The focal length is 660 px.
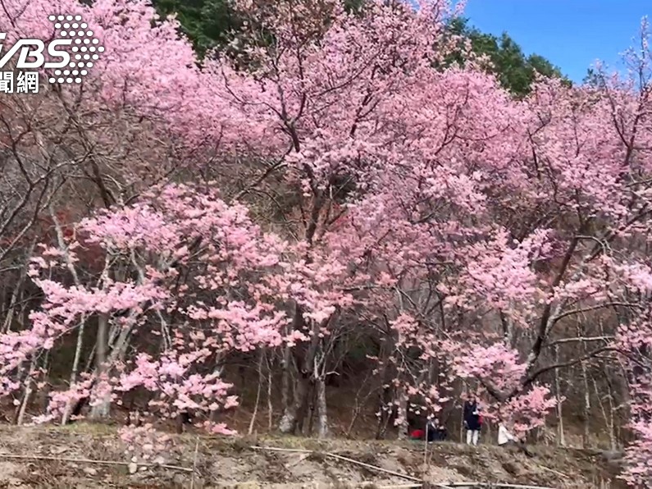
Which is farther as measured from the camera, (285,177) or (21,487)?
(285,177)

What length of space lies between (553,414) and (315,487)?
15394mm

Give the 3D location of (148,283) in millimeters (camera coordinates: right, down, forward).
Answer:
(-2346, 516, 8911)

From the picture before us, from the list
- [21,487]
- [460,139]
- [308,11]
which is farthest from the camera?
[460,139]

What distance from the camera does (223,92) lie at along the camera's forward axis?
1147 cm

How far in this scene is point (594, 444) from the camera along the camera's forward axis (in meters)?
20.6

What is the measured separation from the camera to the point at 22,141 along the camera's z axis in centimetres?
1115

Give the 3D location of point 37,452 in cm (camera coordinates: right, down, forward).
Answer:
(-334, 242, 791)

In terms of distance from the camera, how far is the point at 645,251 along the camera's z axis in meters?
12.6

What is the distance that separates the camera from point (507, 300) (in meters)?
9.39

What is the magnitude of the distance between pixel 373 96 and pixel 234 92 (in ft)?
7.61

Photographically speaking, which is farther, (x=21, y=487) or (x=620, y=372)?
(x=620, y=372)

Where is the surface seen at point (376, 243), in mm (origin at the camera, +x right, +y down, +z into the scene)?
(820, -20, 10751)

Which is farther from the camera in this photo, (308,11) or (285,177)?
(285,177)

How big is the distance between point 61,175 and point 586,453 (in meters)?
9.88

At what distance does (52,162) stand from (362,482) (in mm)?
6364

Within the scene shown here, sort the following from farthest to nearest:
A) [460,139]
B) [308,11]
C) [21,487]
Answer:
[460,139] → [308,11] → [21,487]

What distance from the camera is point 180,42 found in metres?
12.4

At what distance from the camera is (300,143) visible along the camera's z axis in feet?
33.9

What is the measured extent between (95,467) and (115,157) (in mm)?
4282

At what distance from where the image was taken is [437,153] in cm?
1130

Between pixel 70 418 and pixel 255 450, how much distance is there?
3.07 m

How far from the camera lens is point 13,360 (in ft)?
25.6
